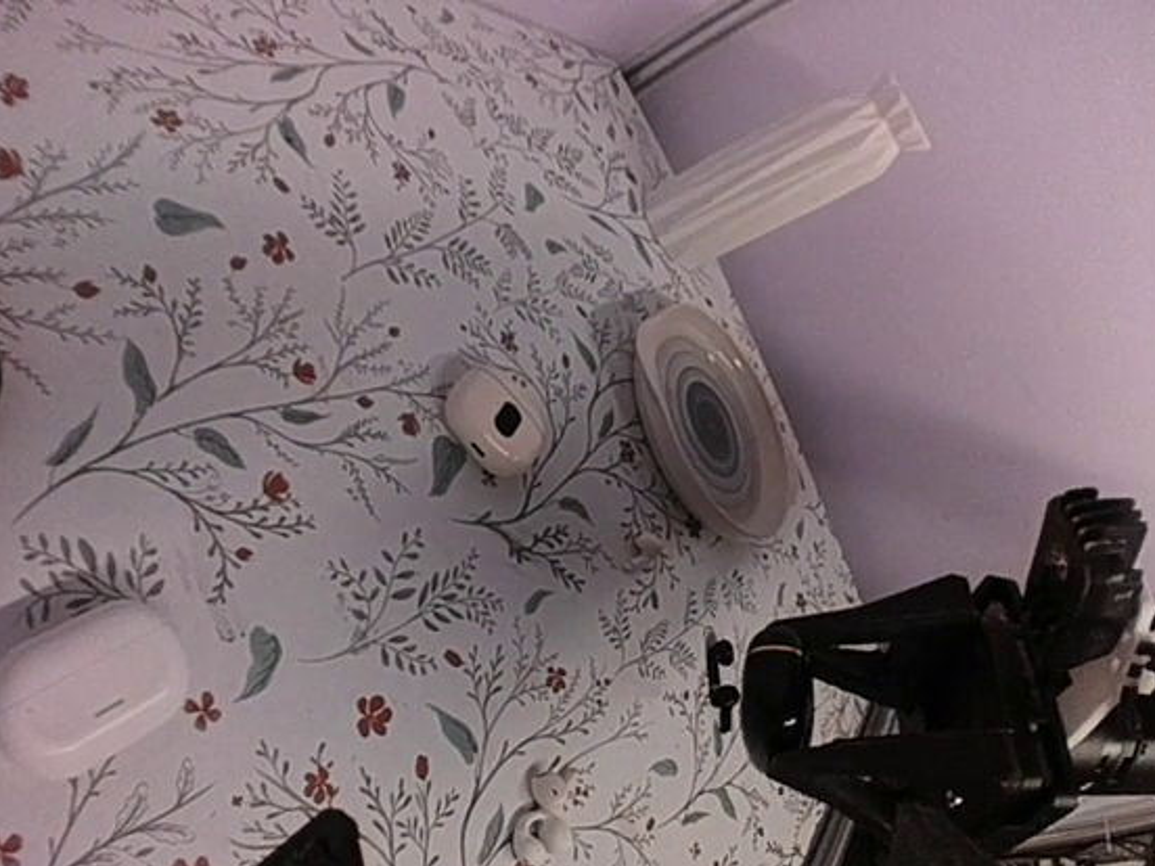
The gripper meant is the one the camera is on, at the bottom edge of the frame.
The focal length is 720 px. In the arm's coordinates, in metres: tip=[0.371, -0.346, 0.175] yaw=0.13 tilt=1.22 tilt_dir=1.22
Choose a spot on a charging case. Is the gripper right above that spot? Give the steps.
Charging case: pixel (84, 689)
Spot straight below the gripper: (210, 826)
Error right in the picture ≈ -0.053 m
Error up in the picture ≈ 0.028 m
Picture right, in the arm's axes = (cos(yaw), sin(yaw)) = (cos(0.13), sin(0.13)) = (0.992, 0.130)
Picture up, in the arm's axes = (-sin(yaw), cos(yaw)) = (-0.130, 0.992)
Move = error right × picture right + error up × picture up = -0.053 × (0.992, 0.130) + 0.028 × (-0.130, 0.992) = (-0.056, 0.021) m
Goal = tip + move = (0.371, -0.346) + (-0.056, 0.021) = (0.315, -0.325) m
Length of the move = √((-0.056)² + 0.021²) = 0.060 m
Lined up (within 0.02 m)? 0.060 ≥ 0.02, so no
